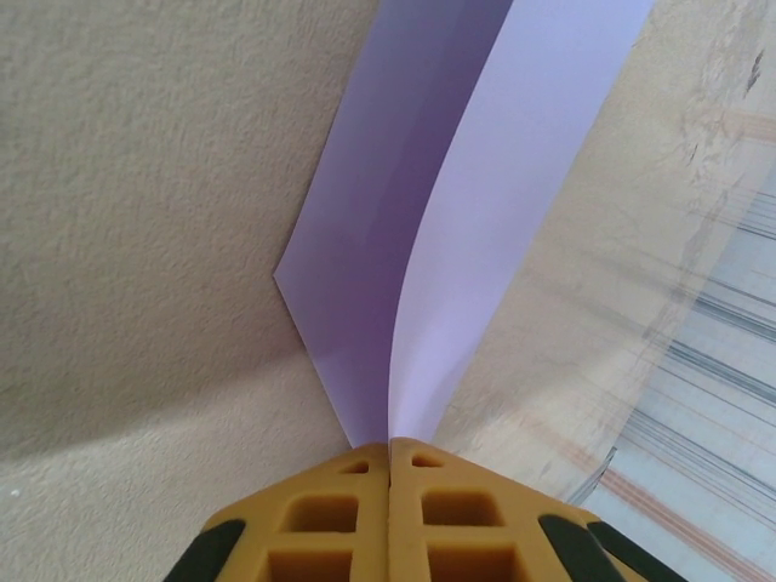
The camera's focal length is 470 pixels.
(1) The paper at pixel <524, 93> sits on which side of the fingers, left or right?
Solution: Right
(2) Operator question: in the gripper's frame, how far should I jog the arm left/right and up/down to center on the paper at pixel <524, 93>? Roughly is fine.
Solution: 3 cm right, then 6 cm up
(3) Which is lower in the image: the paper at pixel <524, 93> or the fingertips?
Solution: The fingertips
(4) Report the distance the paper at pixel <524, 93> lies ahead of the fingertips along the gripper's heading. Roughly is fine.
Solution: 5 cm
